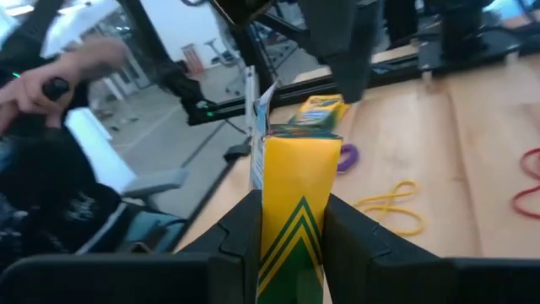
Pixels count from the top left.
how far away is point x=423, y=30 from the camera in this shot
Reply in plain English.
Estimated at 54.3 cm.
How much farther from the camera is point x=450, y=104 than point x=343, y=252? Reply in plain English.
30.3 cm, approximately.
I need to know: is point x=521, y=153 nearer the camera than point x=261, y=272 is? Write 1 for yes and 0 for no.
0
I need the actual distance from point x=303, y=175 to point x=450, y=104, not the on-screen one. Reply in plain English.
Looks like 38.8 cm.
